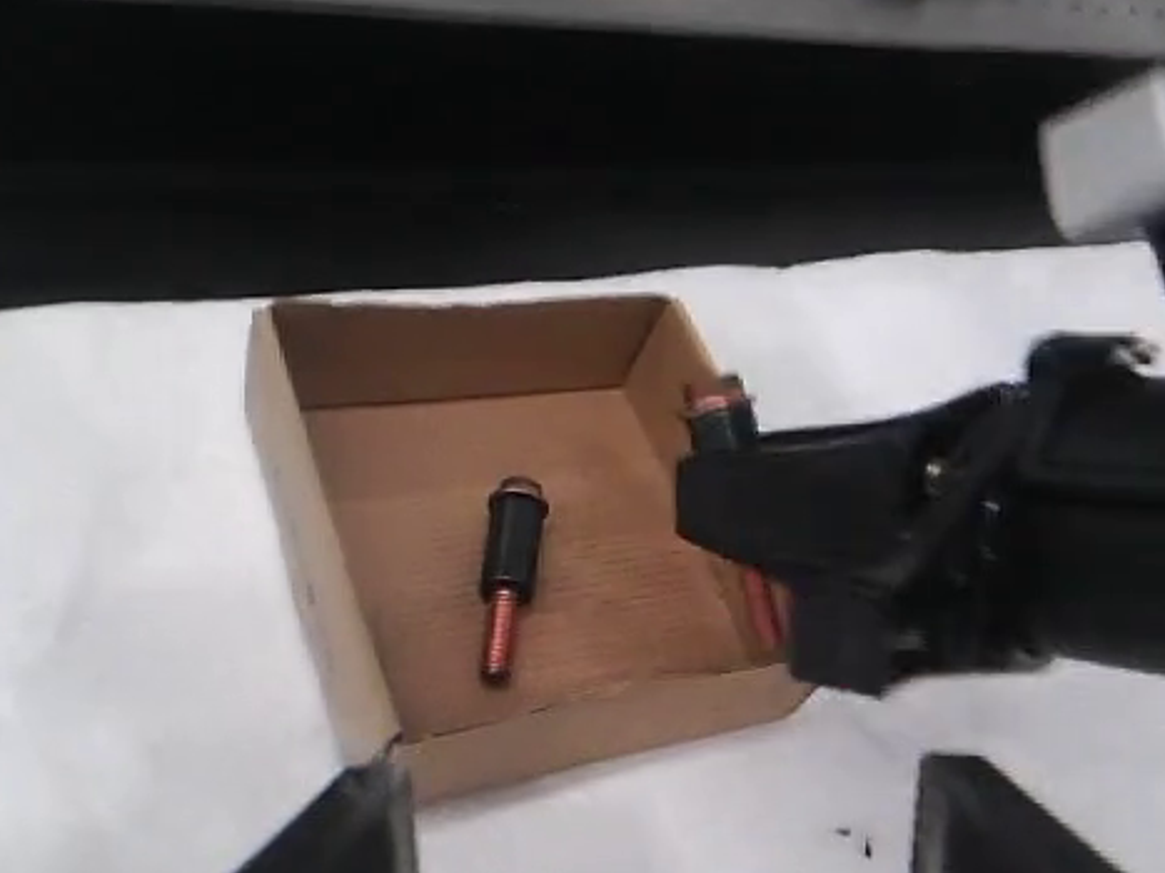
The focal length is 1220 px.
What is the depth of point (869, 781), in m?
0.416
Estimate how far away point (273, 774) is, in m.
0.350
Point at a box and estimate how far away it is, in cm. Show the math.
Location: (387, 412)
Endpoints: (463, 307), (580, 761)
Span in pixels = √((580 − 463)² + (761 − 307)²) = 469 px
True span ≈ 16.2 cm
Distance from the camera = focal length × true span / span in pixels = 1220 × 16.2 / 469 = 42.1 cm
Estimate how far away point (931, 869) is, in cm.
11.3
